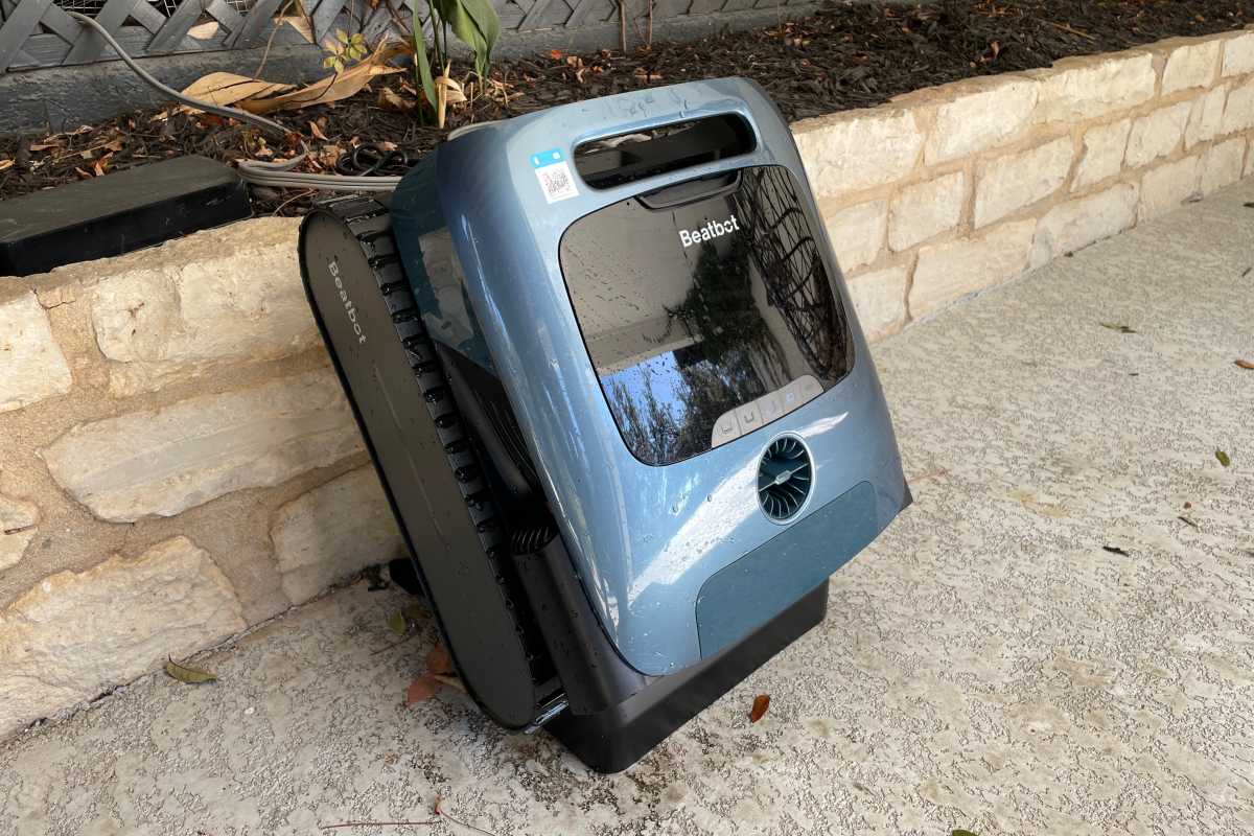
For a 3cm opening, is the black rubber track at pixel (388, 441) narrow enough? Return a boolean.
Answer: False
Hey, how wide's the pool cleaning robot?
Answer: 43.4cm
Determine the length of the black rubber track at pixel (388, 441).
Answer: 39.0cm
